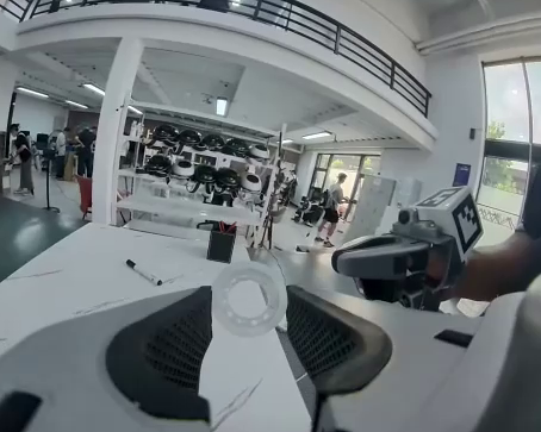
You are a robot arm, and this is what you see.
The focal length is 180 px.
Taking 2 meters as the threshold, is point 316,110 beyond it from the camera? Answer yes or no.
yes
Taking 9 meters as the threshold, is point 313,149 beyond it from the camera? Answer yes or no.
no
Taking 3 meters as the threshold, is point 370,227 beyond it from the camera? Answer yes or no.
yes
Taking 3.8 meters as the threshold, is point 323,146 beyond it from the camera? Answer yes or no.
yes
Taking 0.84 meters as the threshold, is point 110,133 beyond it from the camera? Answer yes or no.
yes
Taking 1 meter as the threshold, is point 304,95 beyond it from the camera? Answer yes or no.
yes
